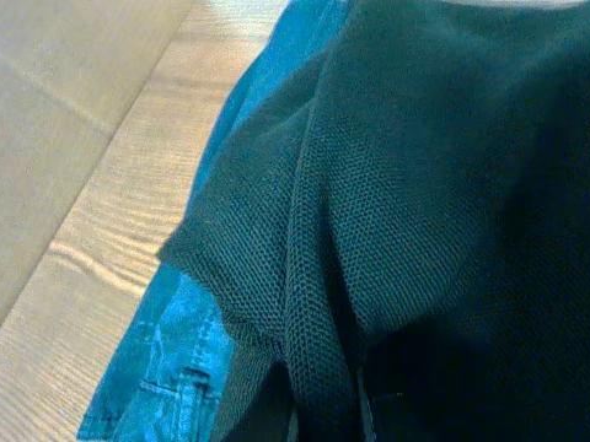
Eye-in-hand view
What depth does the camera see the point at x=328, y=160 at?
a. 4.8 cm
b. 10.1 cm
b.
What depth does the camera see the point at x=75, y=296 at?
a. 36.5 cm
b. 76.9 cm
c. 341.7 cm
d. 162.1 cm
a.
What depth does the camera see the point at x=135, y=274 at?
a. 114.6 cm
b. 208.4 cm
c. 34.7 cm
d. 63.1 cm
c.
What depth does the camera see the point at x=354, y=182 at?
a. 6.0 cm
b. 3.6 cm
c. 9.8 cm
c.
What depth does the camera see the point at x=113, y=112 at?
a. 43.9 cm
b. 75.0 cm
a.
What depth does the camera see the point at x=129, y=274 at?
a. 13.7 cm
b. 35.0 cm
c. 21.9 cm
b.
